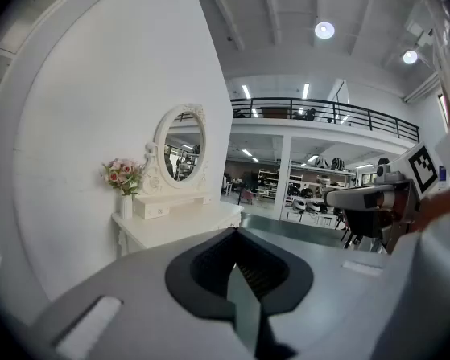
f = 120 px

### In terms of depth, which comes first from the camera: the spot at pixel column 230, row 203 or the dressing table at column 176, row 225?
the dressing table at column 176, row 225

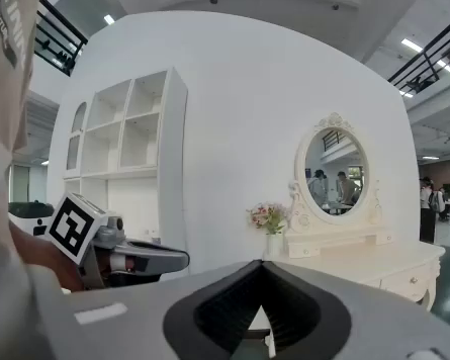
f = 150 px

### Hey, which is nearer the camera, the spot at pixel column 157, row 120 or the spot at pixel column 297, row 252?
the spot at pixel column 297, row 252

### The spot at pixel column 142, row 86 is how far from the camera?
0.94 meters

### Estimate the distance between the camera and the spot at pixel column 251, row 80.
0.98 meters

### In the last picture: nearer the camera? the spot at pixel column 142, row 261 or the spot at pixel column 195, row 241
the spot at pixel column 142, row 261

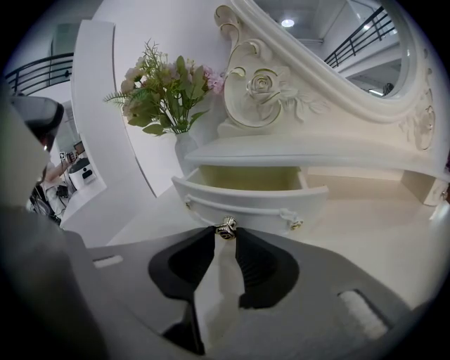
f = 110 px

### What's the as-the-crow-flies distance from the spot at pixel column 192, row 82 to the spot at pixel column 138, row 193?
0.73 meters

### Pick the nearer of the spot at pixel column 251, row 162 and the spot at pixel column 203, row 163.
the spot at pixel column 251, row 162

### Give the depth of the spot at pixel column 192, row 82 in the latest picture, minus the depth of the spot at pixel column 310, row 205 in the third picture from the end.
-2.61 meters

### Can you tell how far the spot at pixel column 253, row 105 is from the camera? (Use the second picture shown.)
0.96 meters

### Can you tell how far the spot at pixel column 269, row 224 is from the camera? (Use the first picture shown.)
2.85 meters

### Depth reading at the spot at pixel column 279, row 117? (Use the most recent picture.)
0.18 meters

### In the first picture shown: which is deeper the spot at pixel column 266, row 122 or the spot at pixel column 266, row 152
the spot at pixel column 266, row 152

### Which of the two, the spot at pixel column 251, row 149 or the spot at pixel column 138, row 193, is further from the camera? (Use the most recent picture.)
the spot at pixel column 138, row 193

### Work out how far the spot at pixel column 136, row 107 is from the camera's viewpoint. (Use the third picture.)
0.15 meters

